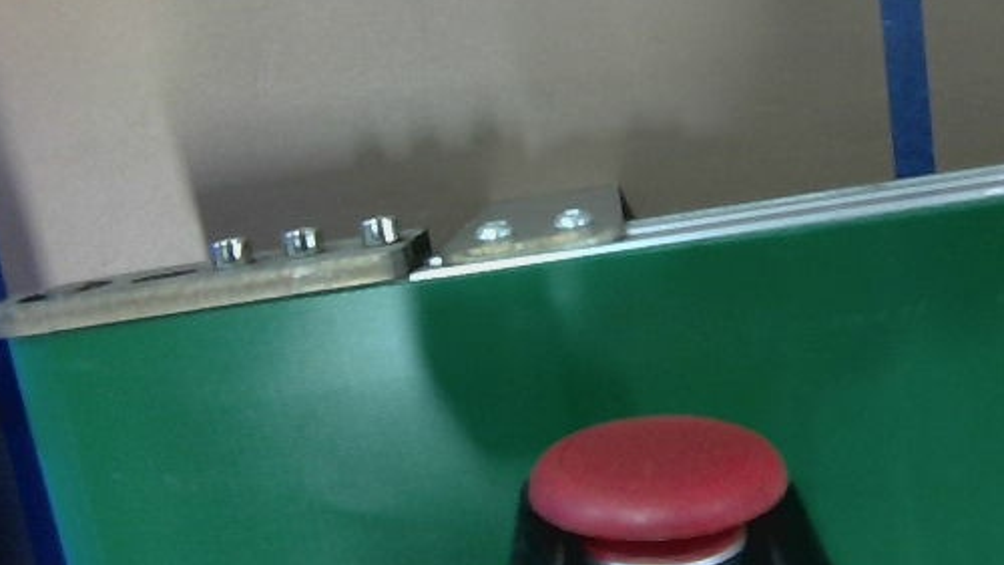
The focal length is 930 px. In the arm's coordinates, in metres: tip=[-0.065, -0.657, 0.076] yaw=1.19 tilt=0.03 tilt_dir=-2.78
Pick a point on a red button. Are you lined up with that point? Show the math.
Red button: pixel (663, 477)
Spot straight below the gripper: (671, 535)
Error right in the image ≈ -0.002 m
Error up in the image ≈ 0.019 m
Image right, in the arm's axes = (cos(yaw), sin(yaw)) = (cos(1.19), sin(1.19)) = (0.372, 0.928)
Image up, in the arm's axes = (-sin(yaw), cos(yaw)) = (-0.928, 0.372)
Move = error right × image right + error up × image up = -0.002 × (0.372, 0.928) + 0.019 × (-0.928, 0.372) = (-0.018, 0.005) m
Goal = tip + move = (-0.065, -0.657) + (-0.018, 0.005) = (-0.083, -0.652) m
Length of the move = √((-0.018)² + 0.005²) = 0.019 m
Lined up (within 0.02 m)? 0.019 < 0.02, so yes
